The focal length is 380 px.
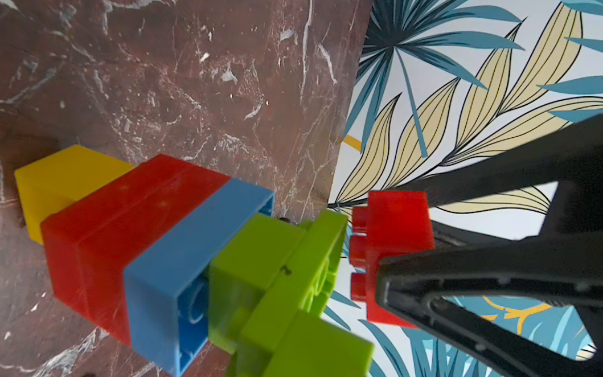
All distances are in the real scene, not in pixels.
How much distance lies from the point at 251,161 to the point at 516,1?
1.851 ft

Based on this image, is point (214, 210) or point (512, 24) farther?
point (512, 24)

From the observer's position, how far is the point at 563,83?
0.683 meters

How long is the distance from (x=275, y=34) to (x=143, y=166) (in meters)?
0.247

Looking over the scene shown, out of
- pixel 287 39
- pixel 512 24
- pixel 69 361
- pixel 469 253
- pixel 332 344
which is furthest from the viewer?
pixel 512 24

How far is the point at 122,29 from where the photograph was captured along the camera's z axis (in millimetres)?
179

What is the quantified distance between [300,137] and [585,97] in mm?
458

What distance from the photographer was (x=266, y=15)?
1.088 ft

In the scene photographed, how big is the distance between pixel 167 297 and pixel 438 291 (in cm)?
7.8

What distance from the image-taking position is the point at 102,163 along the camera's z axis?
0.150m

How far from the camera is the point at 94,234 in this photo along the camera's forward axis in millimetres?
114

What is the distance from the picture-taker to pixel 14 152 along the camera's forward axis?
139 millimetres

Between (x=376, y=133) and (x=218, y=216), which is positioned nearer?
(x=218, y=216)

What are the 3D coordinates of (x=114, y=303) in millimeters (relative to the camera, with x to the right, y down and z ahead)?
(-58, 34, 111)

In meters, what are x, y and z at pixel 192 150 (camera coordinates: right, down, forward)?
(-0.080, -0.026, 0.267)

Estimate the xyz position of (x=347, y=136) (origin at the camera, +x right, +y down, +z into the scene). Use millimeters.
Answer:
(81, -96, 781)

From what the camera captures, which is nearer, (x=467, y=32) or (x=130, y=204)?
(x=130, y=204)

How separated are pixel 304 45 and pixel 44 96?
1.088 feet

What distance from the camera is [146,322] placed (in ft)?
0.354

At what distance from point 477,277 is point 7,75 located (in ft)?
0.570

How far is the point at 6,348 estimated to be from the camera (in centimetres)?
15.6

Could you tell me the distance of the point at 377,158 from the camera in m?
0.767

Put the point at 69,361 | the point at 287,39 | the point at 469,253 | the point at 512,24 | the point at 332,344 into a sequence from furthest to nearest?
1. the point at 512,24
2. the point at 287,39
3. the point at 69,361
4. the point at 469,253
5. the point at 332,344
